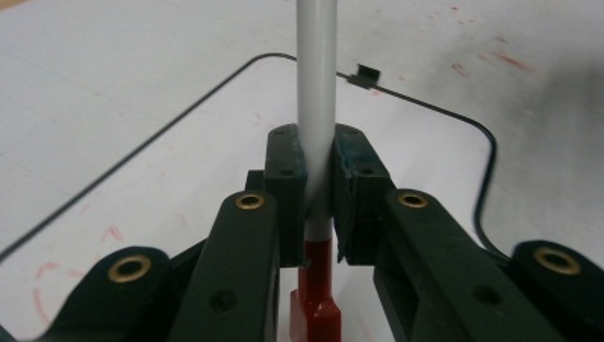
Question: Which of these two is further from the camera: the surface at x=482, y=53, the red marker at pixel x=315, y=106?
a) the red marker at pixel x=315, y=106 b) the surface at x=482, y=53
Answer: b

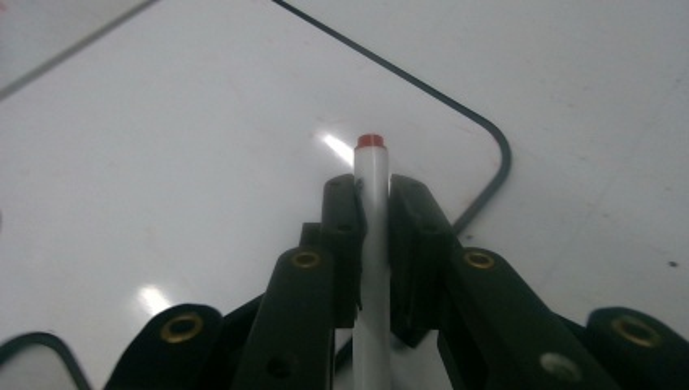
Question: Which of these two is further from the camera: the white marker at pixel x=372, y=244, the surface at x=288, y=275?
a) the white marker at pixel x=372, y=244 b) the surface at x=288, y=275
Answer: a

